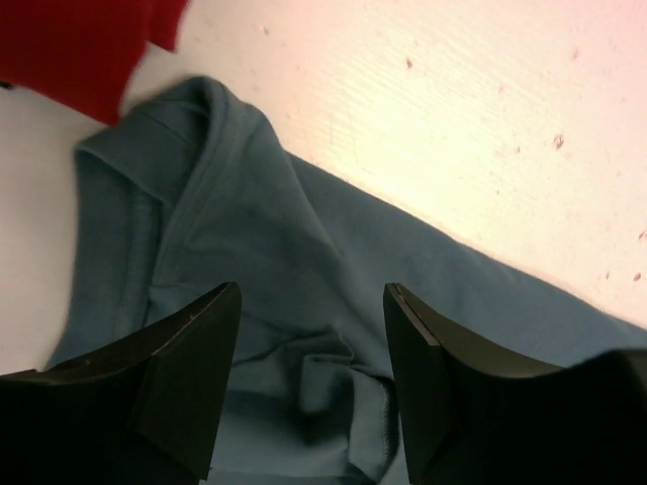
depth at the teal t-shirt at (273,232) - 176 millimetres
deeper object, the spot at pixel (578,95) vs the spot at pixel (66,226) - the spot at pixel (578,95)
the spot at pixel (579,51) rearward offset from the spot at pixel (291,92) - 30 millimetres
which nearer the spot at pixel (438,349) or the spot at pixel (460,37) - the spot at pixel (438,349)
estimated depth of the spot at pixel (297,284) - 184 millimetres
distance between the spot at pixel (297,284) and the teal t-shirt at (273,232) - 27 millimetres
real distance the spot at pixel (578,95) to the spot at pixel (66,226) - 259 millimetres
